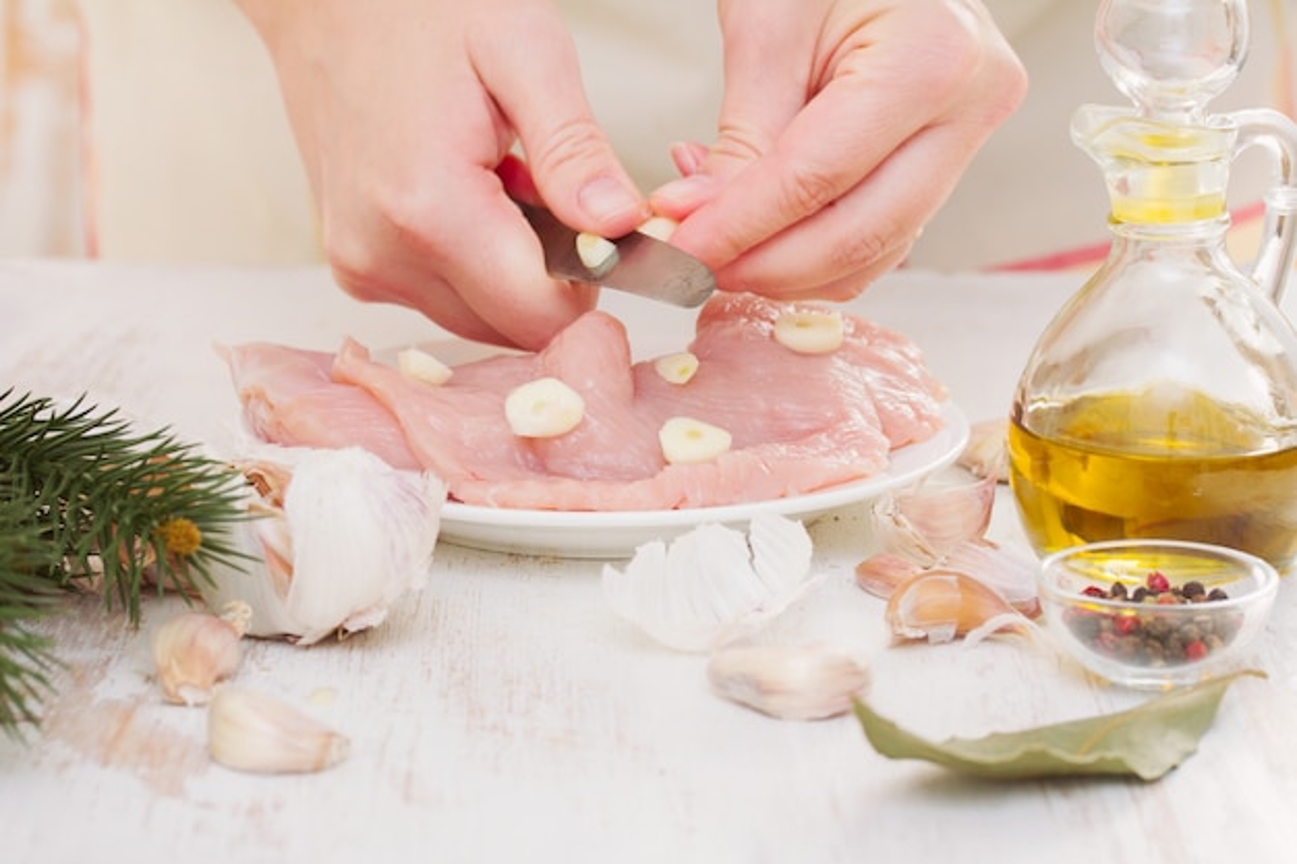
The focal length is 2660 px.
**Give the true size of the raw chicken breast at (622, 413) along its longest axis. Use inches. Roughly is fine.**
8 in or so.

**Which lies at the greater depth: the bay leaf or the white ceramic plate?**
The white ceramic plate lies farther out.

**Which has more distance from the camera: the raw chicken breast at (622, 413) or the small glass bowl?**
Farther: the raw chicken breast

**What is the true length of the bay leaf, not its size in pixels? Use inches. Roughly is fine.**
Best guess, 3 in.

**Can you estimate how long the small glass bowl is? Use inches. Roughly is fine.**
Approximately 2 in.

